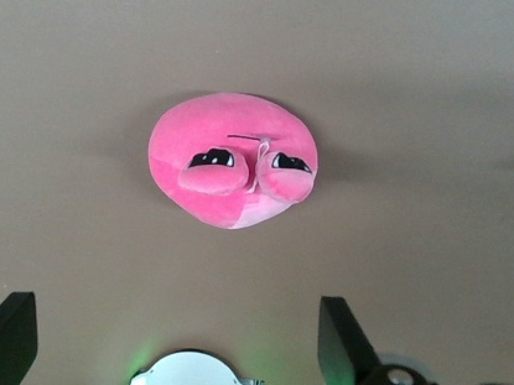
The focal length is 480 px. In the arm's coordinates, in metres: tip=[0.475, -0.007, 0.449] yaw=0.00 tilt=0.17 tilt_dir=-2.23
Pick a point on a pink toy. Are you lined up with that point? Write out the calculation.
Pink toy: pixel (233, 157)
Spot straight below the gripper: (230, 138)
Error right in the picture ≈ 0.005 m
Error up in the picture ≈ -0.010 m
Picture right, in the arm's axes = (cos(yaw), sin(yaw)) = (cos(0.00), sin(0.00)) = (1.000, 0.000)
Picture up, in the arm's axes = (-sin(yaw), cos(yaw)) = (0.000, 1.000)
Move = error right × picture right + error up × picture up = 0.005 × (1.000, 0.000) + (-0.010) × (0.000, 1.000) = (0.005, -0.010) m
Goal = tip + move = (0.475, -0.007) + (0.005, -0.010) = (0.480, -0.017) m
Length of the move = √(0.005² + (-0.010)²) = 0.011 m
Lined up (within 0.02 m)? 0.011 < 0.02, so yes
